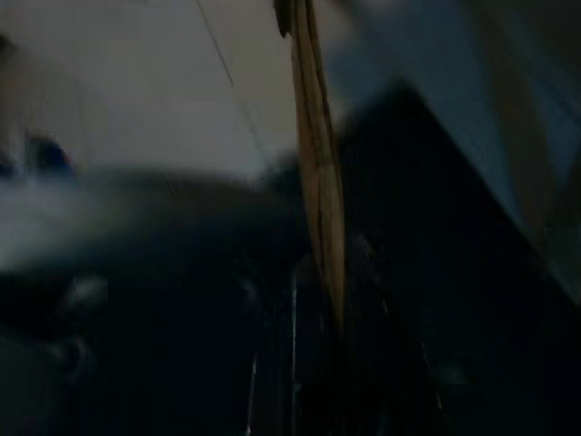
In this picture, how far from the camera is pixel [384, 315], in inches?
roughly 2.9 inches

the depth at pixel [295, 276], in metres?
roughly 0.078 metres

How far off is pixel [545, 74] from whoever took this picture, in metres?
roughly 0.823 metres

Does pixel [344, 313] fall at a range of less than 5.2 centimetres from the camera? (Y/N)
N

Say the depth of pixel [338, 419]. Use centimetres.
roughly 6.5 centimetres

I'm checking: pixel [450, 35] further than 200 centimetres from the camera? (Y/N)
N

